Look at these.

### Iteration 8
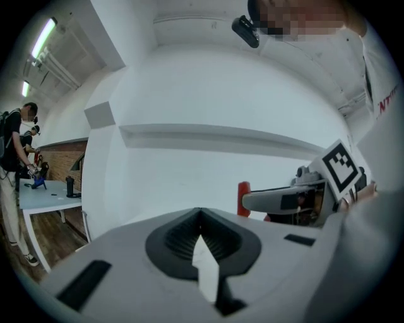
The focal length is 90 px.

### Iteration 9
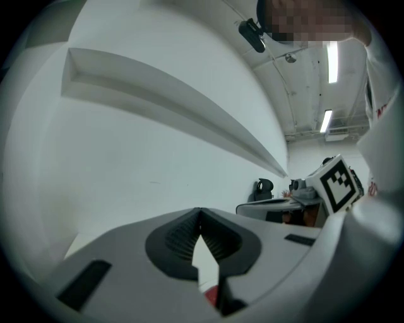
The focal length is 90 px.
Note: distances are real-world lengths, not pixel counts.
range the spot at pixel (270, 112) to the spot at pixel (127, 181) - 223.4 centimeters
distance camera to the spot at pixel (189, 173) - 52.2 centimeters
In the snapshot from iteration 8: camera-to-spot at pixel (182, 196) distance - 71.9 centimeters
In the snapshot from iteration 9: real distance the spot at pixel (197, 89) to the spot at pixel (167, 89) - 14.6 centimeters
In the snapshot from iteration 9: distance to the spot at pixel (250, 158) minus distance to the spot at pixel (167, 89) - 64.3 centimeters
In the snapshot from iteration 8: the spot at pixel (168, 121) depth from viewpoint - 64.6 centimeters
